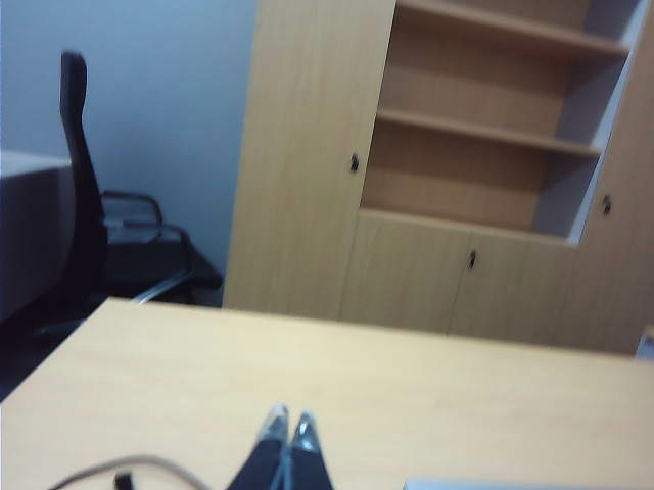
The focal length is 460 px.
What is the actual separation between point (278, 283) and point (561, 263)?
1.273 m

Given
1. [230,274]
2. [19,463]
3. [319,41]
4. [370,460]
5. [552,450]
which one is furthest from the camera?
[230,274]

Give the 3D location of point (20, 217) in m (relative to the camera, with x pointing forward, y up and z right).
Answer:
(1.748, 0.106, -1.181)

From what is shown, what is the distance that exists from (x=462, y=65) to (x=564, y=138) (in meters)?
0.630

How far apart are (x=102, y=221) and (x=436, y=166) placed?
1.564m

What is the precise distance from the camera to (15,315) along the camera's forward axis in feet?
6.329

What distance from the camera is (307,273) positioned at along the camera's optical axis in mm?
1987

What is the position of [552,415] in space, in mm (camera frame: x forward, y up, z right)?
(607, -221, 282)

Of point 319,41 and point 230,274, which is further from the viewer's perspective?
point 230,274

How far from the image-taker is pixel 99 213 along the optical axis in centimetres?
168.6

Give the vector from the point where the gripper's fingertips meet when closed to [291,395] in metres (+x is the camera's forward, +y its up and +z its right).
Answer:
(0.454, -0.139, -0.043)

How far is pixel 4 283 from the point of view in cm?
170.7

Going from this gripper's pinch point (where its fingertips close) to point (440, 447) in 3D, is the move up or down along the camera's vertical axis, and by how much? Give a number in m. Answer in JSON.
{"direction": "down", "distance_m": 0.179}

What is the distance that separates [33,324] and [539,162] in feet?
8.268

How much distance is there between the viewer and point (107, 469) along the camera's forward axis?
0.393 m

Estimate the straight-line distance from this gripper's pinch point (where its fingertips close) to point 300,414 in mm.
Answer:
447

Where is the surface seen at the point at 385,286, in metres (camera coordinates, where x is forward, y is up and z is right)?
(2.041, -0.177, 0.221)

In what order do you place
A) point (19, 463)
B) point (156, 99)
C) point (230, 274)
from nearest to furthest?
point (19, 463)
point (230, 274)
point (156, 99)

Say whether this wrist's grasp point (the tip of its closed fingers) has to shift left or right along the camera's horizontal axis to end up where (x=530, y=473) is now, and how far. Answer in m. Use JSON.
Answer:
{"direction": "right", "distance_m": 0.212}

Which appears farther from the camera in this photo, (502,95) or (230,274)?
(502,95)

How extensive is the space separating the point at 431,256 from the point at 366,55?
870mm

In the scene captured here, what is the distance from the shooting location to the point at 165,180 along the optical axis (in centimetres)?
231.6

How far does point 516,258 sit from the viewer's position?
207.5cm

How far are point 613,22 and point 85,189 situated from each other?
2.288 m

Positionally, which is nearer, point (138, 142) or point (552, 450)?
point (552, 450)

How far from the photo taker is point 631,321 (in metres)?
2.223

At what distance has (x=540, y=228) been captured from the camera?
2.436m
